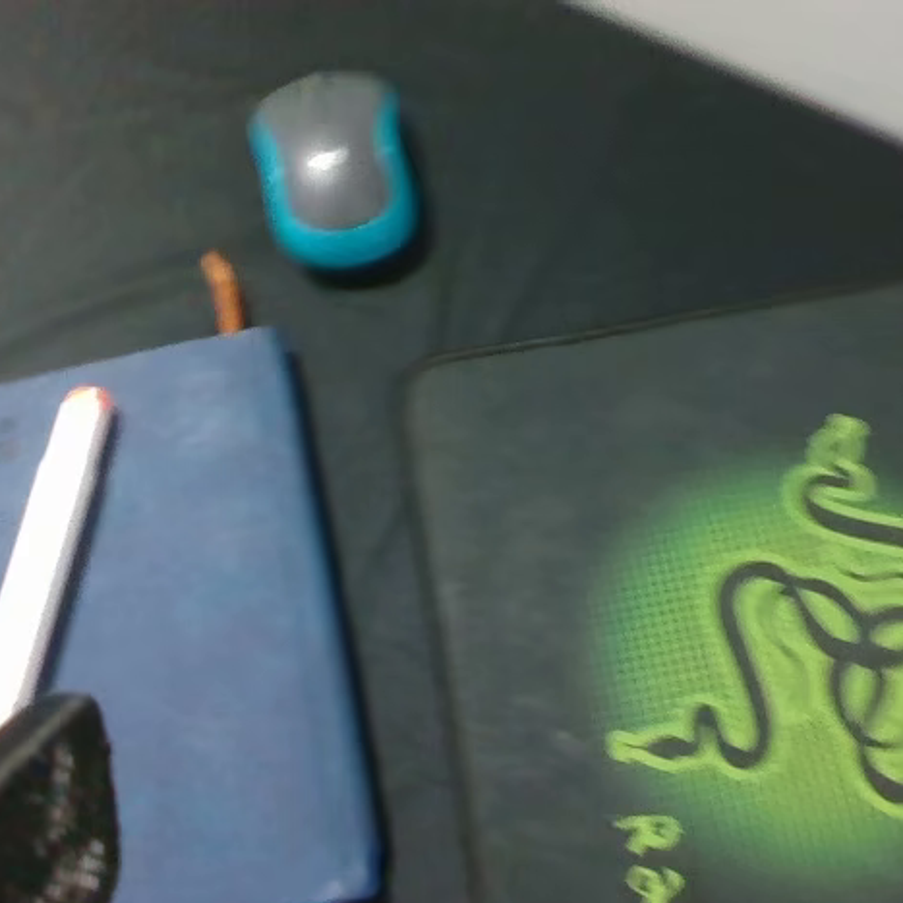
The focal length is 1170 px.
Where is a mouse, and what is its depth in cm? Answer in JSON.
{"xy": [335, 173], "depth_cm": 46.1}
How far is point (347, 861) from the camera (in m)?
0.373
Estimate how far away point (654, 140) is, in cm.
50.5
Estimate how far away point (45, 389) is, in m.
0.441
